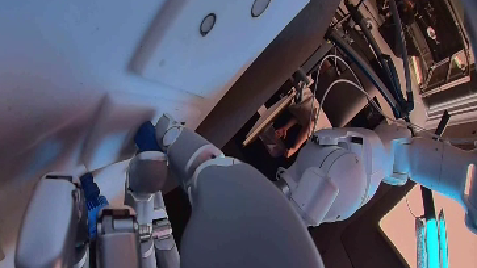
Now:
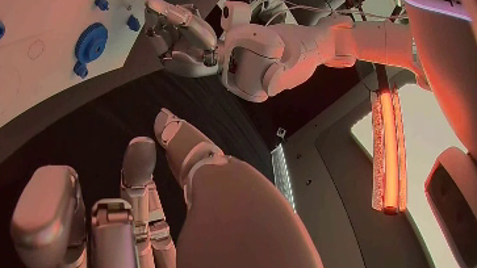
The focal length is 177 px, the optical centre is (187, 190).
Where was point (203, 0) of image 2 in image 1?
[241, 117]
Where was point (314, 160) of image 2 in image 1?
[339, 259]
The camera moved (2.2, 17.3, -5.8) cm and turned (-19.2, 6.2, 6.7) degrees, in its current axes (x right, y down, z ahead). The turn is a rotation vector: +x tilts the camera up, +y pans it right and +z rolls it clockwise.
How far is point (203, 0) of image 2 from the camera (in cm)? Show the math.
Same point in image 1: (241, 117)
Lens distortion: too large to triangulate
Estimated depth: about 43.6 cm
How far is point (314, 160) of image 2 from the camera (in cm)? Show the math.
Same point in image 1: (339, 259)
Lens distortion: too large to triangulate
Estimated depth: about 190.7 cm
